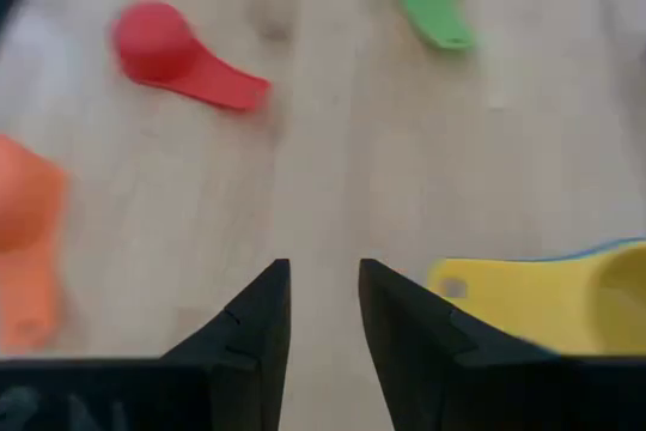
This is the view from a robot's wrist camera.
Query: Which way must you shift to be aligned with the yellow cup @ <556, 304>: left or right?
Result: right
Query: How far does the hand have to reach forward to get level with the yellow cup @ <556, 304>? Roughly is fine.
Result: approximately 5 centimetres
